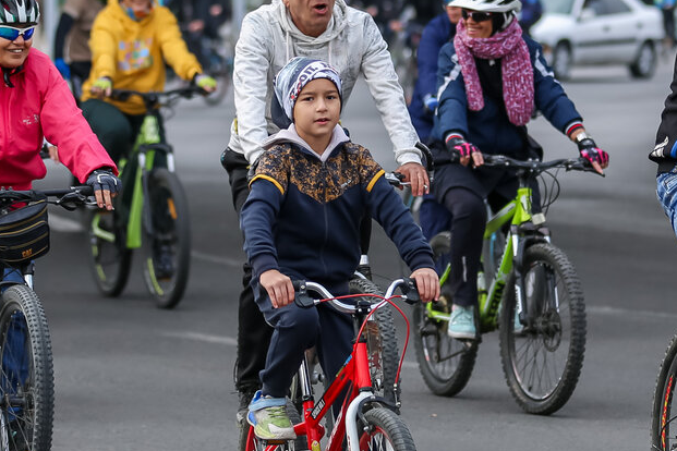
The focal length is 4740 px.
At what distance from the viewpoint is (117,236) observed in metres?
26.8

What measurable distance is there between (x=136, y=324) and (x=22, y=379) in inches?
397

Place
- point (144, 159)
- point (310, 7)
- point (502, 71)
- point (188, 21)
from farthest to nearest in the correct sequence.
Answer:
point (188, 21)
point (144, 159)
point (502, 71)
point (310, 7)

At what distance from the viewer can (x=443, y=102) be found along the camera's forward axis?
1994cm

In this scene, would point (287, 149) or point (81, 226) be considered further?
point (81, 226)

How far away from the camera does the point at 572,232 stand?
34.1 meters

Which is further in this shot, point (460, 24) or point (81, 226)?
point (81, 226)

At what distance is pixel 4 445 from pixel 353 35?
282 cm

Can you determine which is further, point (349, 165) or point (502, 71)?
point (502, 71)

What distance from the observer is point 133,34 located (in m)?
26.8

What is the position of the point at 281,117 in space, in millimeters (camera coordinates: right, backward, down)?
(-210, -17533, -401)

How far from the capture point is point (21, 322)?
14863mm

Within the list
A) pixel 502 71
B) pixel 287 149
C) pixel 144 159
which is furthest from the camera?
pixel 144 159

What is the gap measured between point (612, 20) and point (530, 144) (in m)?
58.7

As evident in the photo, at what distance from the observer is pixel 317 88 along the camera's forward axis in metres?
13.9

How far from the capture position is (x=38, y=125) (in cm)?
1614

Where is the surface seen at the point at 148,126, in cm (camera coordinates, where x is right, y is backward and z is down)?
(-107, -2661, -55)

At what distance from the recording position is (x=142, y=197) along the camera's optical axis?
1029 inches

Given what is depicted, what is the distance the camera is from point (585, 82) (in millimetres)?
77618

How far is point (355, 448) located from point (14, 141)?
3.36m

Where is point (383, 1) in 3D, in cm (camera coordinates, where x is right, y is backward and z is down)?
(70, -7443, -352)

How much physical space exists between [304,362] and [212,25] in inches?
2243

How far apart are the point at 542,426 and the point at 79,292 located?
932 cm
